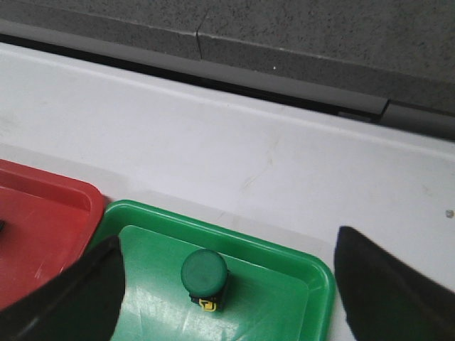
Out of the red tray at column 51, row 212 and the green tray at column 280, row 289, which is farther from where the gripper's fingertips are?
[A] the green tray [B] the red tray
=> B
On which side of the green button does the gripper appear in the picture, right or left?
[A] left [B] right
=> B
Choose down or up: on screen, which way is the red tray at column 51, row 212 from the green button?
[A] down [B] up
=> B
